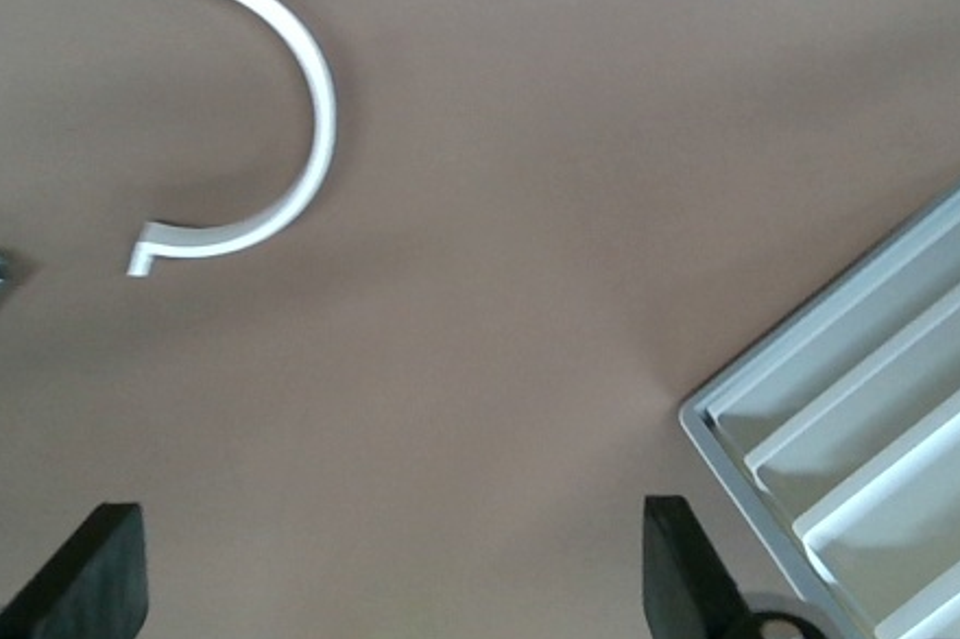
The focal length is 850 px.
Operator: How far left or right of the fingertips is the white curved strip? Measure in cm. A rough figure will do.
Robot: 16 centimetres to the left
Operator: Is the white curved strip still farther away than 10 centimetres along the line the tool tip is pointing? Return a boolean.
Robot: True
